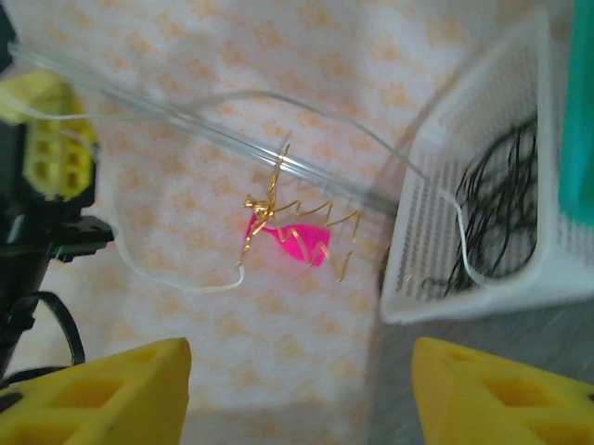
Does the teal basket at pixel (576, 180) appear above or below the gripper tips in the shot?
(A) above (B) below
A

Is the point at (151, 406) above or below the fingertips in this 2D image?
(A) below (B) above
A

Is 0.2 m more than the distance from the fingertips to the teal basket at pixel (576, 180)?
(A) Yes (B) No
B

